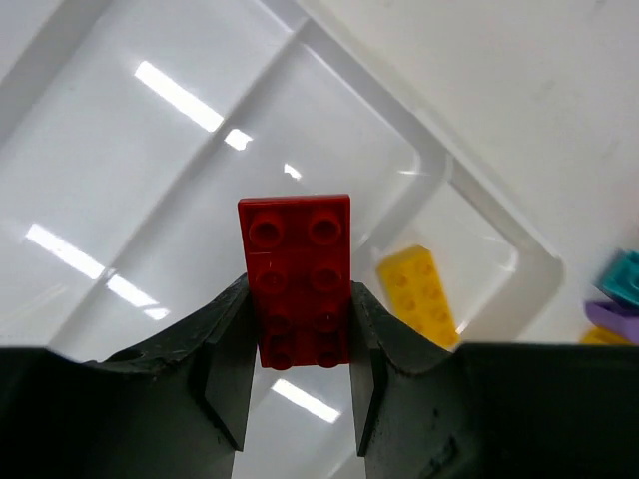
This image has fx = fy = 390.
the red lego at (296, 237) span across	3.3 cm
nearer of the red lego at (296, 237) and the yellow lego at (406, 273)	the red lego
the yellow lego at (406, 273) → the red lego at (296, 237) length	11.6 cm
